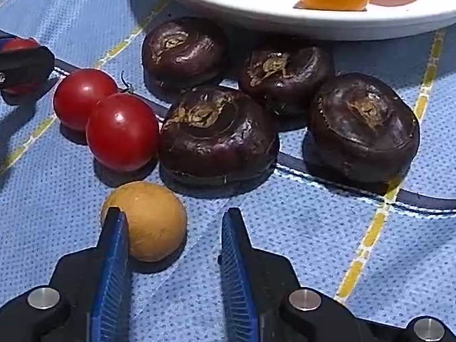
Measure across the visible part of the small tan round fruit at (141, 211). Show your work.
Real span ~ 2.8 cm
Endpoints: (119, 186), (175, 250)
Span in pixels = sqrt((175 - 119)**2 + (250 - 186)**2) = 85 px
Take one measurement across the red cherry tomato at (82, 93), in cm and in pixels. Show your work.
Real span ~ 2.9 cm
Endpoints: (59, 120), (102, 71)
Span in pixels = sqrt((102 - 59)**2 + (120 - 71)**2) = 65 px
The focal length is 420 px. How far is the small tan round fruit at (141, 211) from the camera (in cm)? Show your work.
Distance from the camera = focal length * real span / span in pixels = 420 * 2.8 / 85 = 13.8 cm
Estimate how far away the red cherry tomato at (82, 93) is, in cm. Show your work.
Distance from the camera = focal length * real span / span in pixels = 420 * 2.9 / 65 = 18.7 cm
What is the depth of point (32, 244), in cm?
15.9
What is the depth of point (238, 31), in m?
0.194
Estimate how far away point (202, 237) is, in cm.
14.5
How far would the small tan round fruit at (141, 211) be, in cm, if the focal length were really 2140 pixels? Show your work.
Distance from the camera = focal length * real span / span in pixels = 2140 * 2.8 / 85 = 70.5 cm
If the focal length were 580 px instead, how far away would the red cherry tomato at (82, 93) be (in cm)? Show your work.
Distance from the camera = focal length * real span / span in pixels = 580 * 2.9 / 65 = 25.9 cm
